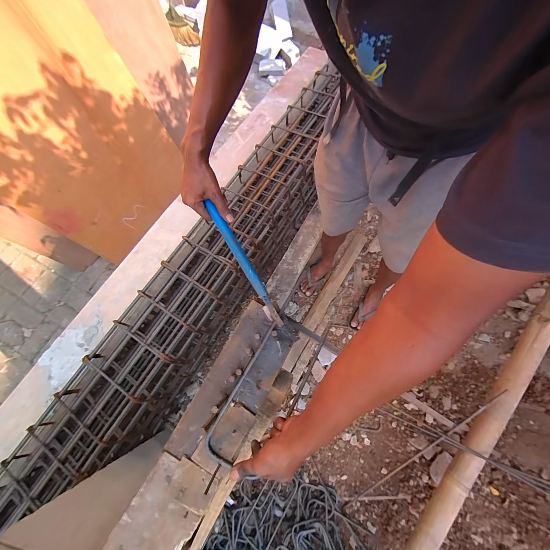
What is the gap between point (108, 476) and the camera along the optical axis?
0.705 m

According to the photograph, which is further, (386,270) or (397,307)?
(386,270)

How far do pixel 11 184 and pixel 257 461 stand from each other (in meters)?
1.280

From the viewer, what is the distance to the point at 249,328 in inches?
19.67

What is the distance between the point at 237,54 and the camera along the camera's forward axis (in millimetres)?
404

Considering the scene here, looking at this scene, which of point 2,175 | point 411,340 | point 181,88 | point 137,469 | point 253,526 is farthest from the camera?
point 181,88

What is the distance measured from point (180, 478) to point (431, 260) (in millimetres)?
505

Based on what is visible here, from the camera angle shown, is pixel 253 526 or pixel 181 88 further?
pixel 181 88

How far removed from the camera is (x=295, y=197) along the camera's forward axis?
3.840 feet

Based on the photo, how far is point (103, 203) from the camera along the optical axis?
1211 millimetres

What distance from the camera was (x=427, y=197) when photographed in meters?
0.550

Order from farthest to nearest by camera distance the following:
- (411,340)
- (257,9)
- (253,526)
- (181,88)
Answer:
(181,88) > (253,526) > (257,9) > (411,340)

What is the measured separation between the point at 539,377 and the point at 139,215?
198.1 centimetres

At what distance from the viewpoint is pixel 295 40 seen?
6.774ft

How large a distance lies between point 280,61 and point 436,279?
247.4 cm

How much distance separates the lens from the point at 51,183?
1.001 m

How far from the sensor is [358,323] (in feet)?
3.949

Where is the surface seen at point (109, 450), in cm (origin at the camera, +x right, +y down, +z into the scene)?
(-54.5, 57.8, 78.4)

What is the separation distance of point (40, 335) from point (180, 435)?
160.1cm

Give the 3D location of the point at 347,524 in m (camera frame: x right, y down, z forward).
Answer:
(0.293, 1.013, 0.968)

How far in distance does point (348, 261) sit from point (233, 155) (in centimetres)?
81.4

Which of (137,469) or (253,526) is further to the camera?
(253,526)

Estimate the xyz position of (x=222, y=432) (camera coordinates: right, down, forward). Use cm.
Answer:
(-9.6, 28.6, 43.1)
